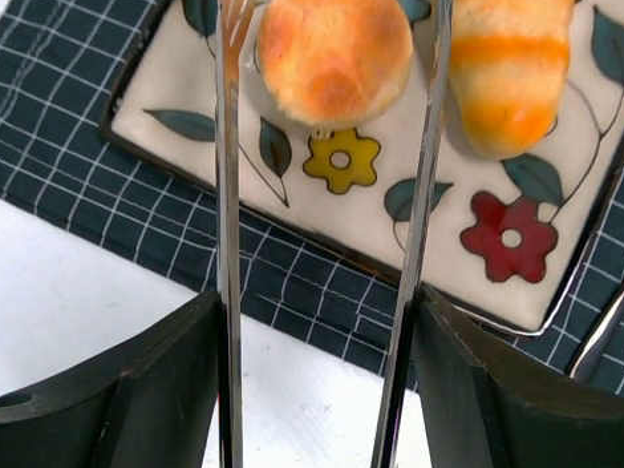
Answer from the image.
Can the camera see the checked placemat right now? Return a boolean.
true
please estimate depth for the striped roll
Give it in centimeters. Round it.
roughly 20 centimetres
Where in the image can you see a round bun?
[335, 45]
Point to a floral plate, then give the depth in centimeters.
[169, 68], 23 centimetres
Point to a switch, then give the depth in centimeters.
not found
